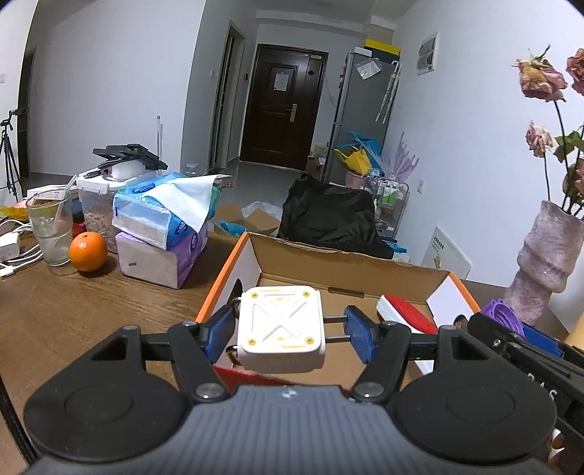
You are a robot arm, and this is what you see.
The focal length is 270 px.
Operator: Tell me how wide the white cube charger at pixel x=280, y=334 is. Roughly is fine.
Robot: 4 centimeters
Operator: What's the range from the camera to the purple cap at pixel x=497, y=310? Roughly is fine.
Robot: 16 centimeters
Operator: which one is more distant the cardboard box at pixel x=345, y=279 or the white cube charger at pixel x=280, y=334
Robot: the cardboard box
